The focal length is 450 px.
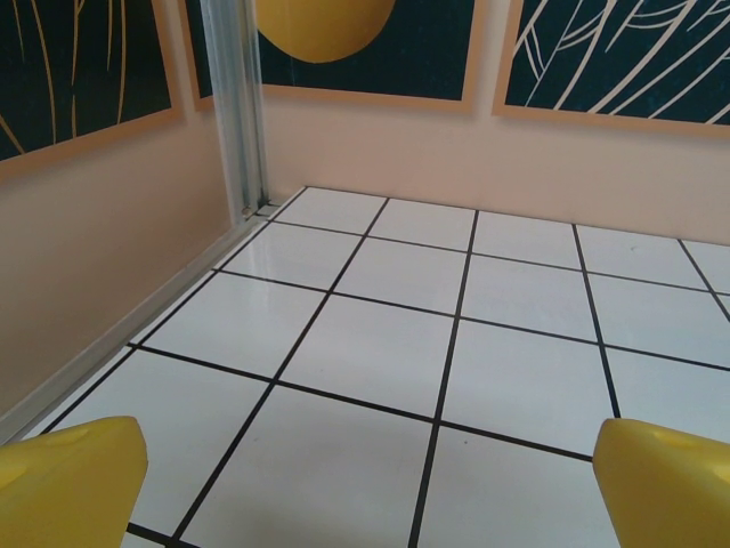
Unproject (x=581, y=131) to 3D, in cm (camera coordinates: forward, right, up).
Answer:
(42.8, 20.9, 13.8)

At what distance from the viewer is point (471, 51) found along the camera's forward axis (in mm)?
421

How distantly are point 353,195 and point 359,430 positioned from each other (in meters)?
0.325

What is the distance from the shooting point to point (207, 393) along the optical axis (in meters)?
0.265

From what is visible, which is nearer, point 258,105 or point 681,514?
point 681,514

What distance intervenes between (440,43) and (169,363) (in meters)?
0.366

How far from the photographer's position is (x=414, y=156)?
487mm

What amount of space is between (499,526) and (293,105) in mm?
442

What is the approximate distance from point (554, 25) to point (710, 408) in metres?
0.326

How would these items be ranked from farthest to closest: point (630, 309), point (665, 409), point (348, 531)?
point (630, 309) > point (665, 409) > point (348, 531)

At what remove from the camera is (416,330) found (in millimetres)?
320

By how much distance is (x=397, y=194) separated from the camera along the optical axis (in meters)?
0.515

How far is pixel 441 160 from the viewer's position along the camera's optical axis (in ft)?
1.577

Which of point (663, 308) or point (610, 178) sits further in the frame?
point (610, 178)

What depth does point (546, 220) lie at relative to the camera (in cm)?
47.8

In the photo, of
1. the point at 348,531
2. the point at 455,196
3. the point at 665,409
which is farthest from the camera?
the point at 455,196

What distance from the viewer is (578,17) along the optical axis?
384mm

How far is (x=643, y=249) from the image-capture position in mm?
429

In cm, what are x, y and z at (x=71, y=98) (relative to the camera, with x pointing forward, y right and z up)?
(31.5, -20.5, 12.5)

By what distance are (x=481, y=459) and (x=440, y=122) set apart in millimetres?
340

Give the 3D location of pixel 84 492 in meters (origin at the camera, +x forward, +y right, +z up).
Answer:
(0.077, -0.048, -0.037)

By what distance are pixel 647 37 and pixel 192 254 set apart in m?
0.462
